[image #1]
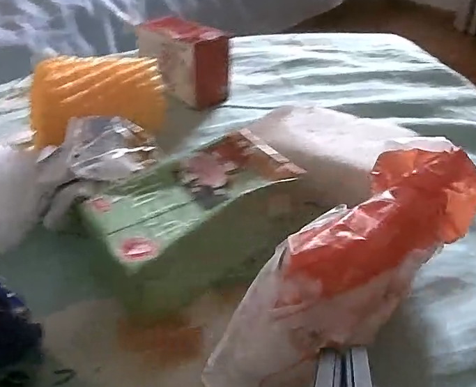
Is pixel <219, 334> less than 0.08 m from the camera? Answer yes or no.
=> No.
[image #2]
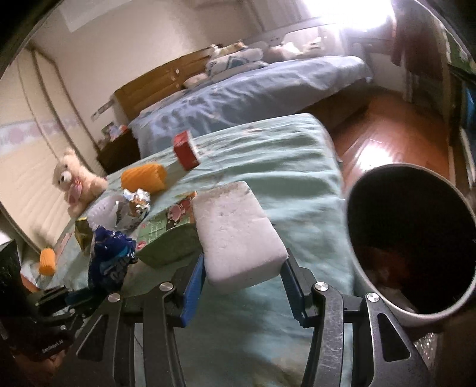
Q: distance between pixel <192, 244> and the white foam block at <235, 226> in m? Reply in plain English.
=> I'd say 0.064 m.
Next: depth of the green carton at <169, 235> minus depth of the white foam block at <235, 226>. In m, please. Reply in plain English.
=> Roughly 0.030 m farther from the camera.
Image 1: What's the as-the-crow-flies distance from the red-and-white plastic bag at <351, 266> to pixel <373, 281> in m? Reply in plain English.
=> It comes to 0.009 m.
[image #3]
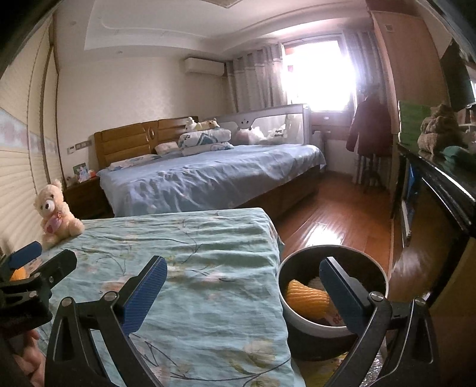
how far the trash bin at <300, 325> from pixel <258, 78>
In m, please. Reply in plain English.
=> It comes to 3.290 m.
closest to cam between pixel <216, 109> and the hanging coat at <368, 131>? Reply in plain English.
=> Looks like the hanging coat at <368, 131>.
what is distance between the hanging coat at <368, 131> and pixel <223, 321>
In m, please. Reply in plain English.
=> approx 2.128 m
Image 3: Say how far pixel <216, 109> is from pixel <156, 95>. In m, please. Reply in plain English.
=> 1.230 m
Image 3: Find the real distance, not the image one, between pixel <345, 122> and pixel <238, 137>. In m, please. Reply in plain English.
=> The distance is about 1.522 m.
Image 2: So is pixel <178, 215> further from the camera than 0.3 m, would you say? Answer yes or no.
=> No.
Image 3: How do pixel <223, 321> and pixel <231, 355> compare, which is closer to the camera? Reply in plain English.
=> Going with pixel <231, 355>.
